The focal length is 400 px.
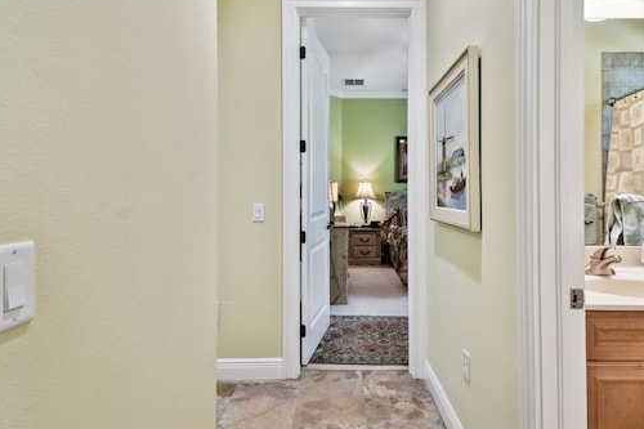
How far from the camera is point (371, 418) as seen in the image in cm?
210

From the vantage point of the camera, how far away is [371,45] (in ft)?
14.5

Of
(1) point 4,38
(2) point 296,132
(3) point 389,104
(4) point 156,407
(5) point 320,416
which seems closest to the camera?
(1) point 4,38

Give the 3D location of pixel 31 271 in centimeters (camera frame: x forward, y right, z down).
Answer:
(56, -39, 8)

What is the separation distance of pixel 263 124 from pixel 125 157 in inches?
71.8

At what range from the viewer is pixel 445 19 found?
2043 mm

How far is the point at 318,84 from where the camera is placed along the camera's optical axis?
308 cm

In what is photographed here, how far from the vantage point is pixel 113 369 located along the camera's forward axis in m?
0.75

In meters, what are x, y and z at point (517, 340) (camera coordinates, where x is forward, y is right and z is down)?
(1.23, 0.61, 0.39)

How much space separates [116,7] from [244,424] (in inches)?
78.3

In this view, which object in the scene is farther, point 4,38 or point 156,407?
point 156,407

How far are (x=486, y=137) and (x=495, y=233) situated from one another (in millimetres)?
377

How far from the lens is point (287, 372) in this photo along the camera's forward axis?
2572 mm

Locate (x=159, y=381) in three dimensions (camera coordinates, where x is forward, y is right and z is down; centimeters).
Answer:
(92, -36, 37)

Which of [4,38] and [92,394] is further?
[92,394]

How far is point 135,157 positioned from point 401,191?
6056 mm

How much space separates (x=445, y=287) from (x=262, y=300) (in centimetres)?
116

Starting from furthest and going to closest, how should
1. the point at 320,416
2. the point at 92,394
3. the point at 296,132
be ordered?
the point at 296,132 > the point at 320,416 > the point at 92,394

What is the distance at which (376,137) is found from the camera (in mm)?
6649

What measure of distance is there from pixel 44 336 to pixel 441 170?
1788mm

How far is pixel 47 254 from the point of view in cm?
59

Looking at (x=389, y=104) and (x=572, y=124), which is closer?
(x=572, y=124)

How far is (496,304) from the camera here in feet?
4.59
